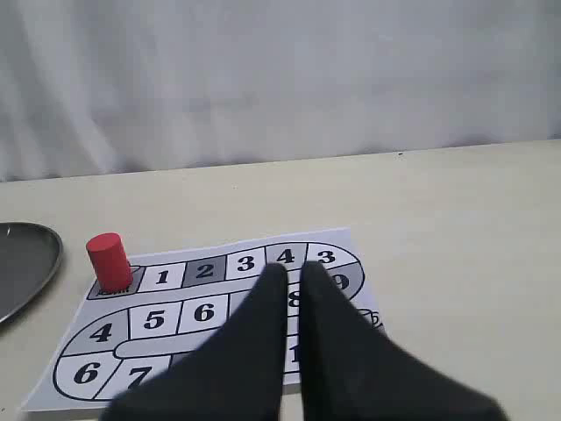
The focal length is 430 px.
Query: Distance from camera: which is greater, the board located at (202, 270) or the spot at pixel (380, 46)?
[1] the board located at (202, 270) [2] the spot at pixel (380, 46)
Result: 2
Query: Estimate the distance that separates the spot at pixel (24, 215) and the board located at (202, 270).
[1] 34 centimetres [2] 20 centimetres
Result: 1
Query: Is the spot at pixel (136, 211) less than 100 centimetres from the camera?
[1] No [2] Yes
Result: 2
Query: what's the gap in depth from the spot at pixel (41, 382) to the spot at pixel (24, 215)
[1] 43 centimetres [2] 28 centimetres [3] 67 centimetres [4] 103 centimetres
Result: 2
Query: How far into the scene is the spot at pixel (88, 165), counting from the camera?
[1] 40 centimetres [2] 75 centimetres
Result: 2
Query: Of the spot at pixel (45, 380) and the spot at pixel (442, 63), which is a longer way from the camera?
[1] the spot at pixel (442, 63) [2] the spot at pixel (45, 380)
Result: 1
